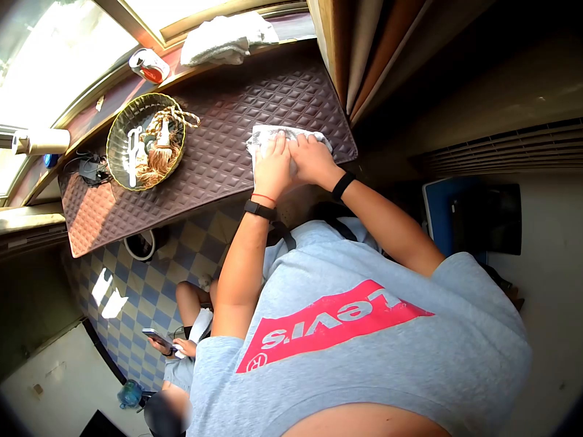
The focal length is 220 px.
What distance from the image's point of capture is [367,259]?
38.2 centimetres

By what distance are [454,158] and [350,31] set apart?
1.944ft

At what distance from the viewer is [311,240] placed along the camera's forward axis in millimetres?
499

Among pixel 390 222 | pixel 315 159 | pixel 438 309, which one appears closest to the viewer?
pixel 438 309

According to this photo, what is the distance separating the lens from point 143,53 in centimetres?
31.6

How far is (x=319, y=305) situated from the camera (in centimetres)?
29.6

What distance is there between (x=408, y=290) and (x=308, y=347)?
0.157 meters

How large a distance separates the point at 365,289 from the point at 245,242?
0.239 metres

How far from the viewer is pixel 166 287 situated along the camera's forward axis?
1554 mm

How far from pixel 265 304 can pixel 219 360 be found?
0.128m

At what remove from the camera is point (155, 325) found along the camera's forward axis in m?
1.607

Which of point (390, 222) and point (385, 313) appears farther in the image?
point (390, 222)

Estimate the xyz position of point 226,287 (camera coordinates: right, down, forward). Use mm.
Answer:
(-123, 129, 394)

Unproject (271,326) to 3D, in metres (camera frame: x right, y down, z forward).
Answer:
(-0.030, 0.156, 0.297)

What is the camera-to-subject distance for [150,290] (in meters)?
1.569

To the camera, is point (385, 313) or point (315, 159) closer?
point (385, 313)

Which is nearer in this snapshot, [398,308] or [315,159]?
[398,308]

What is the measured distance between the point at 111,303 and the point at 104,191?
1.846 meters

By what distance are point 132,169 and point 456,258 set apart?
71.8 cm

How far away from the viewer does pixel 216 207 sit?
4.655 ft

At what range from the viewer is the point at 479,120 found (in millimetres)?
396

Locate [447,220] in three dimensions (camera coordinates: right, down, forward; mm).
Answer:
(701, 12, 831)

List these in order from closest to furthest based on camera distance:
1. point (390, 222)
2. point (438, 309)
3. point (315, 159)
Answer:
1. point (438, 309)
2. point (390, 222)
3. point (315, 159)
